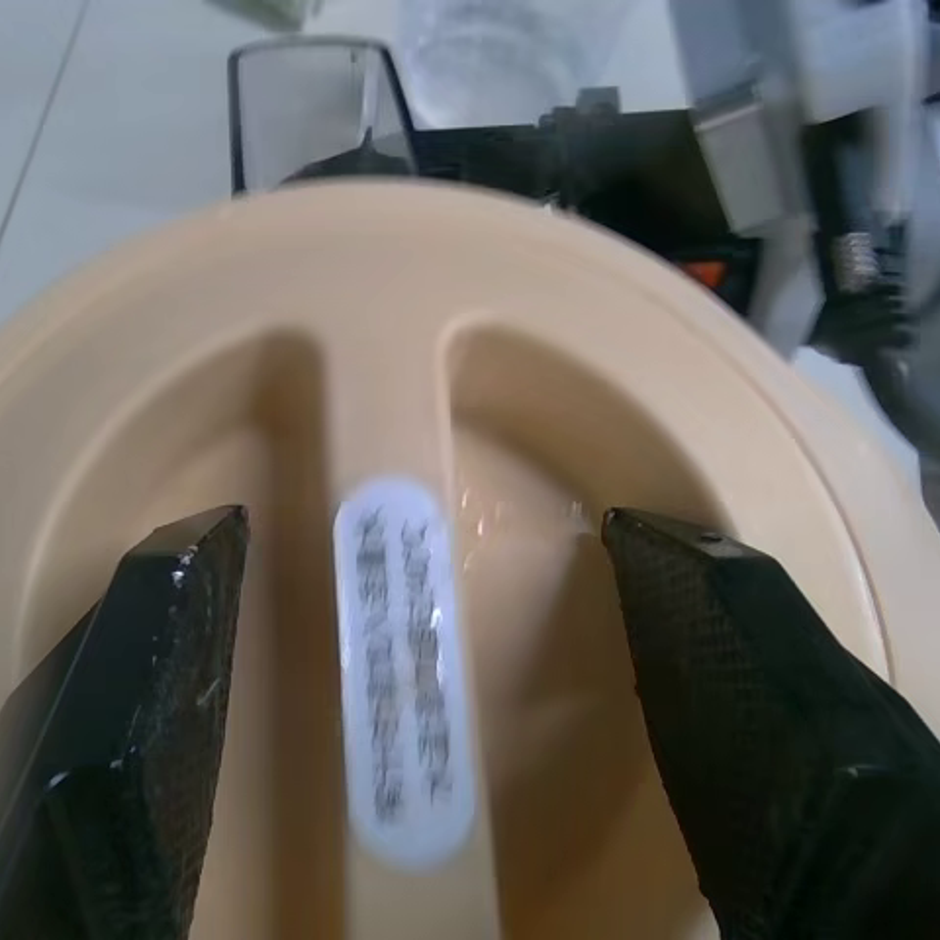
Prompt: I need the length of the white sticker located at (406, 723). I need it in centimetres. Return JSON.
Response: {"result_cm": 4.0}

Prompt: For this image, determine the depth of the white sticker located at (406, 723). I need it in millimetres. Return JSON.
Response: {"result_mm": 73}

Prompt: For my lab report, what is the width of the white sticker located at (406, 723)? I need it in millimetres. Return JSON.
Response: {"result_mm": 12}

